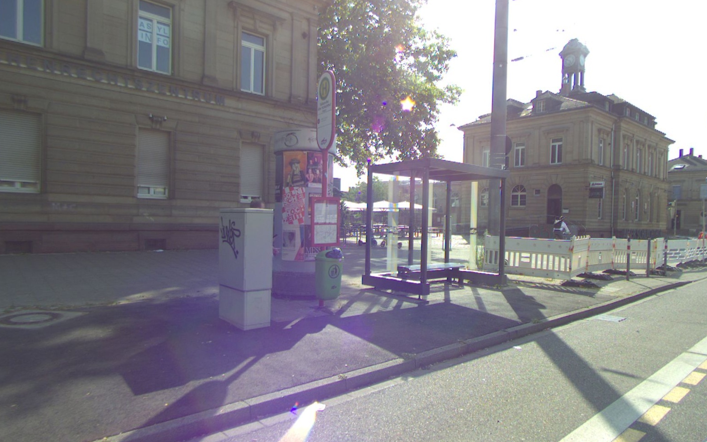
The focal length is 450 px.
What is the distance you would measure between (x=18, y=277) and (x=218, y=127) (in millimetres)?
8327

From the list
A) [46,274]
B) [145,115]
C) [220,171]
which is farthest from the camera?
[220,171]

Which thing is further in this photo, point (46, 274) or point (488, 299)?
point (46, 274)

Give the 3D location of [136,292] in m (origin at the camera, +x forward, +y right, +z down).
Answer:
(7.68, -3.71, 1.18)

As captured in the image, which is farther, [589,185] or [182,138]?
[589,185]

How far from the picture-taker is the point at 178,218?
572 inches

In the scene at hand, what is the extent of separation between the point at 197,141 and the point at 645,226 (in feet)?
143

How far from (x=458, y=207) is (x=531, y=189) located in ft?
26.5

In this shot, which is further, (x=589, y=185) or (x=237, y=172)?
(x=589, y=185)

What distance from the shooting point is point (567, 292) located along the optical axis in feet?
30.8

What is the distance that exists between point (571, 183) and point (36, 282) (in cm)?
3771

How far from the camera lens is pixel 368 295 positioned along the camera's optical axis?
26.5 feet

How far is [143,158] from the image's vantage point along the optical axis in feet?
46.3

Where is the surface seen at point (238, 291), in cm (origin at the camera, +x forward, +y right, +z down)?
(568, -145, 86)

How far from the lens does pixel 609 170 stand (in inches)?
1515

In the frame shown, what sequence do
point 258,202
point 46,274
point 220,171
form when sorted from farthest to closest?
point 220,171, point 46,274, point 258,202

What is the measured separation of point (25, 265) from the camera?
9761 mm

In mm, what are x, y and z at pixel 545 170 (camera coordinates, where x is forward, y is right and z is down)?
(38858, 16357, -4123)

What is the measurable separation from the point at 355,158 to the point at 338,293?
29.7 metres

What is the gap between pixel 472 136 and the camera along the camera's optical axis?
147 feet

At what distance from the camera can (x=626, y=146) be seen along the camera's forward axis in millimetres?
39873

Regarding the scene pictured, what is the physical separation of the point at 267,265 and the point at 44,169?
9.94m

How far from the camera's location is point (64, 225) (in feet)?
40.7
